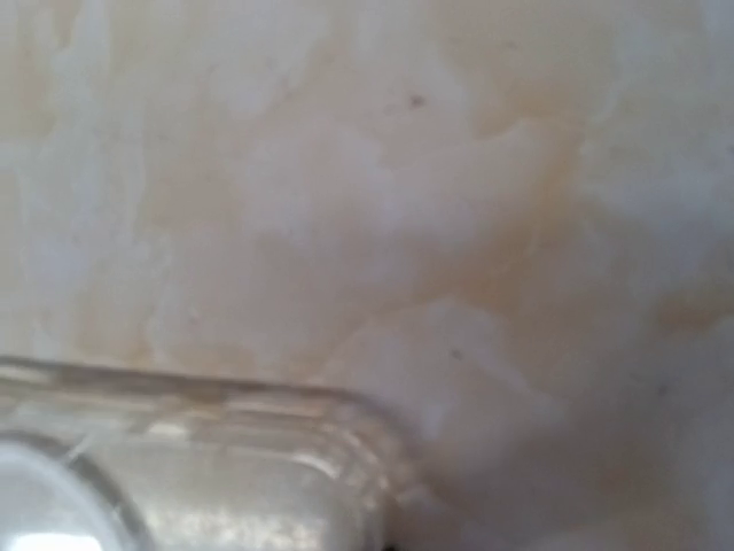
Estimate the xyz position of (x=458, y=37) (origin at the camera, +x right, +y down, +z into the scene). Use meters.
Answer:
(0.016, -0.039, 0.091)

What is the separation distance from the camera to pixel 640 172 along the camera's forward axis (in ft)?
0.282

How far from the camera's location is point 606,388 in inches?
3.47

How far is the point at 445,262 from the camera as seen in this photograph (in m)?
0.093

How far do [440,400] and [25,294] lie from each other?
0.085 metres

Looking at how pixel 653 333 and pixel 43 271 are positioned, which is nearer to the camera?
pixel 653 333

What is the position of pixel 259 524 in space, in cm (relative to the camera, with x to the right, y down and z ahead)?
(-1.8, 4.4, 10.0)

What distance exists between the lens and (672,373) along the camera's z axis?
0.086 meters

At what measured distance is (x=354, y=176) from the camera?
0.095 meters

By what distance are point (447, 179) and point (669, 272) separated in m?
0.038

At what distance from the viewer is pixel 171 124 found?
0.102 m

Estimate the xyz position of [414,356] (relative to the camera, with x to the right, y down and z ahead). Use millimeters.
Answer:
(9, 13, 94)

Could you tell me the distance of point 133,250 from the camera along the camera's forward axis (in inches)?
4.12

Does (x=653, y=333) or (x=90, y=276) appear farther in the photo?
(x=90, y=276)

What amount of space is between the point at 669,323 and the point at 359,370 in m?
0.051

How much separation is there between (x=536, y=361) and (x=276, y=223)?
4.8 cm

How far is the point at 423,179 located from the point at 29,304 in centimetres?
8.3

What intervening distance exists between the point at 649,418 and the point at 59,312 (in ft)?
0.361

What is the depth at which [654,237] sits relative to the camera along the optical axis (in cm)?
8.6

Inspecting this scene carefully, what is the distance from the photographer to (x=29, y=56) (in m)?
0.109
